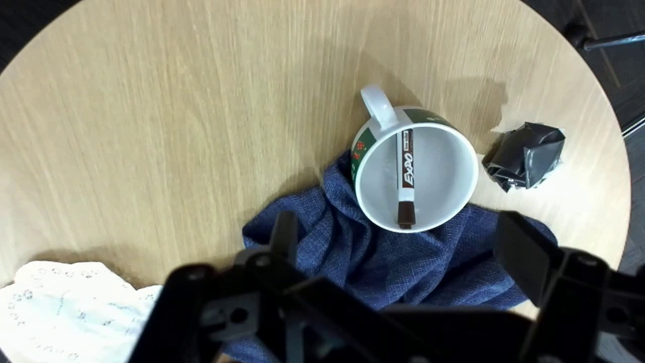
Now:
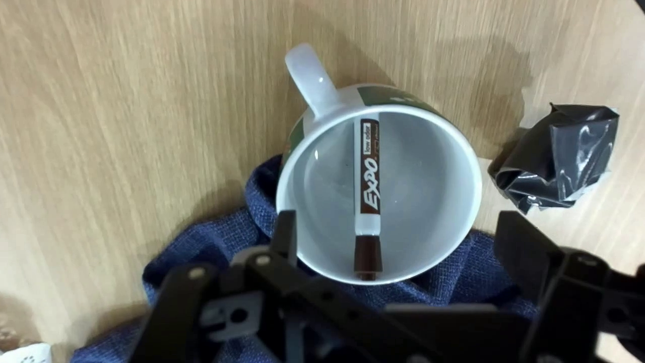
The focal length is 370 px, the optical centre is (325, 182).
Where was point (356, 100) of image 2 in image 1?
[405, 118]
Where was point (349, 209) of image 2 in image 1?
[394, 185]
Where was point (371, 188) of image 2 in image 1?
[408, 172]
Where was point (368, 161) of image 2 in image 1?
[406, 155]
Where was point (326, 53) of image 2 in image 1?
[378, 84]
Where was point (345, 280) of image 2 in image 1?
[391, 229]
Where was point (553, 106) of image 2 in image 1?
[526, 123]
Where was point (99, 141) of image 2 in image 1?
[224, 140]
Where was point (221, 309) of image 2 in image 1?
on the gripper
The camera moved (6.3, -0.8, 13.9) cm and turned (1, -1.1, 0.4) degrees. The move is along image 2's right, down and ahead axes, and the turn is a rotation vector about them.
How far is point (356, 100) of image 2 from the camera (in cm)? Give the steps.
Same point in image 1: (405, 118)
Lens distortion: small
Without the rotation = (405, 118) rotated by (-1, 1.1, -0.4) degrees = (412, 124)
Parallax in x = 412 − 356 = 56 px
Pixels from centre = 412 − 325 = 87 px
Depth = (focal length × move right − pixels from centre × move ahead) / parallax = (370 × 6.3 − 87 × 13.9) / 56 = (2331 − 1209.3) / 56 = 1121.7 / 56 = 20.0 cm
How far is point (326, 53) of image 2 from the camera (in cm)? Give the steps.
Same point in image 1: (378, 84)
Lens distortion: small
Without the rotation = (378, 84) rotated by (-1, 1.1, -0.4) degrees = (384, 90)
Parallax in x = 384 − 326 = 58 px
Pixels from centre = 384 − 325 = 59 px
Depth = (focal length × move right − pixels from centre × move ahead) / parallax = (370 × 6.3 − 59 × 13.9) / 58 = (2331 − 820.1) / 58 = 1510.9 / 58 = 26.1 cm
